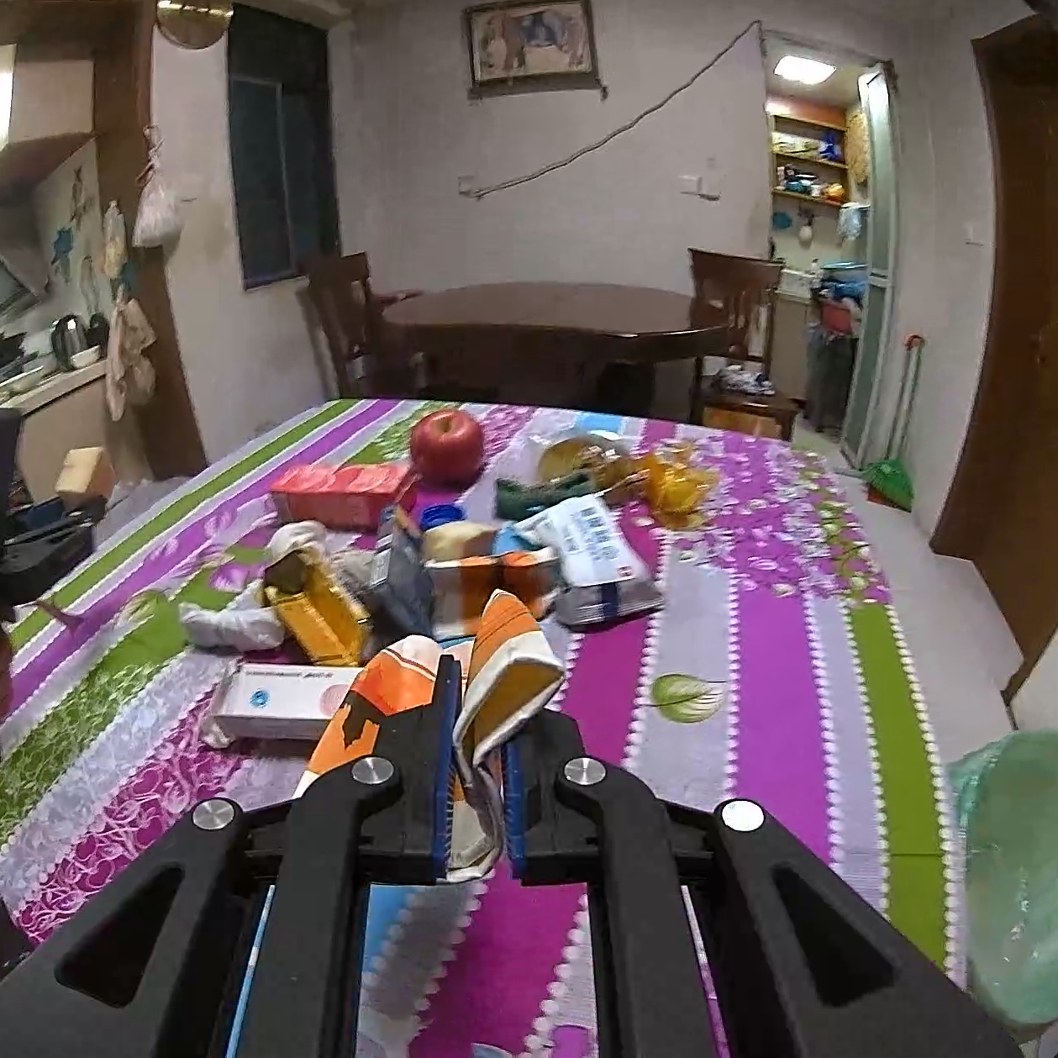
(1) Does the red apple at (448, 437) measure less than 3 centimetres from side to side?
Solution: No.
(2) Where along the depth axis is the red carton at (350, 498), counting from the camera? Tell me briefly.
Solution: The camera is 43.8 centimetres from the red carton at (350, 498).
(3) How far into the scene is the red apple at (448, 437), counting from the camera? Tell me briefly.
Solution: Close to 49.0 centimetres.
